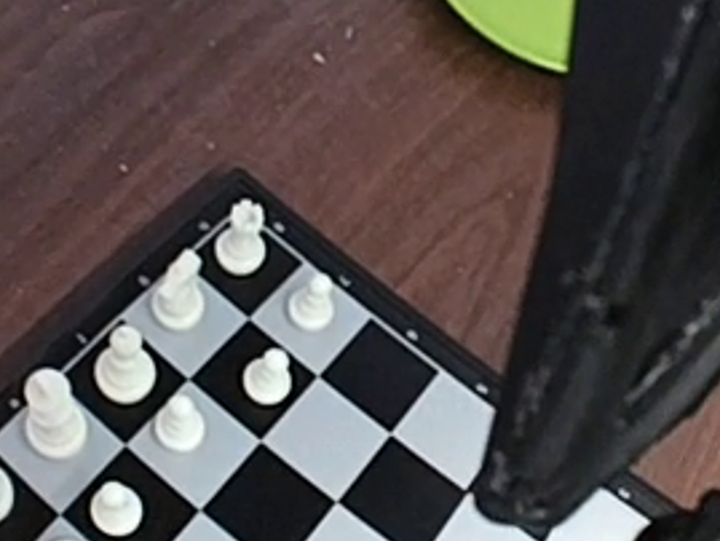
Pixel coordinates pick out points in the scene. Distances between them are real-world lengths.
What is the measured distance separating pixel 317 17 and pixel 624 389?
36.2 cm

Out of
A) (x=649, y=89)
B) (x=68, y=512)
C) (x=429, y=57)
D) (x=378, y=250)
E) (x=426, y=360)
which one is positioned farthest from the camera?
(x=429, y=57)

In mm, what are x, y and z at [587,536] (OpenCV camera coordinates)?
(77, 95, 301)

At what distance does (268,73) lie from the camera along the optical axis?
0.393 m

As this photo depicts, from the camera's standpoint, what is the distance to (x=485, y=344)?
1.150 feet

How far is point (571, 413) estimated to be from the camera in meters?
0.077

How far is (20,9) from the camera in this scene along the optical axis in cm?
37.9

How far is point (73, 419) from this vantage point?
10.88 inches

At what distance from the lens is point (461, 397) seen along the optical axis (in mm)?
318

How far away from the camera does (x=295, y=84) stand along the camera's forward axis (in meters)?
0.393

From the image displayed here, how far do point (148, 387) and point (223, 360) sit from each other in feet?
0.093

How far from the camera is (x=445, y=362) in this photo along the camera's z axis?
0.326m

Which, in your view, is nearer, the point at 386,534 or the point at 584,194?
the point at 584,194

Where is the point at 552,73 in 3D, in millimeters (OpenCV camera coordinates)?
(95, -98, 434)

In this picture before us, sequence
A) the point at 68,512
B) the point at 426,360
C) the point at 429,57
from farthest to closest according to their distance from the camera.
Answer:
the point at 429,57, the point at 426,360, the point at 68,512

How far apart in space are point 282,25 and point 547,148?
13.6 cm

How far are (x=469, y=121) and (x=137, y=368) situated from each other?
19.7 cm

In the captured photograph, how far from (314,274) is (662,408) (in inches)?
9.71

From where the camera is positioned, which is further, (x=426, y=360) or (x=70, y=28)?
(x=70, y=28)

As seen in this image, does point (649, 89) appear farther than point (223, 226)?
No

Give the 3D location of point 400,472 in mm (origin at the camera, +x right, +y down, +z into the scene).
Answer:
(12, 68, 300)

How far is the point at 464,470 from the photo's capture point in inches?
12.02

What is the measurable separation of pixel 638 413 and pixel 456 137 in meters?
0.321
